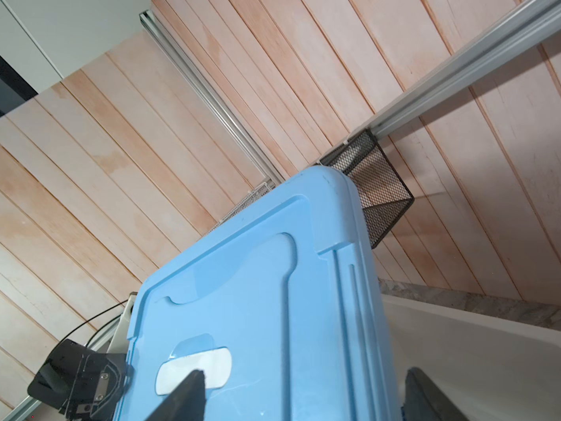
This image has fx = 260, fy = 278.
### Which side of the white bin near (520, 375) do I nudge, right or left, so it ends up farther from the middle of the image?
Left

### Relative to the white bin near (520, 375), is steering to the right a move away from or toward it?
Toward

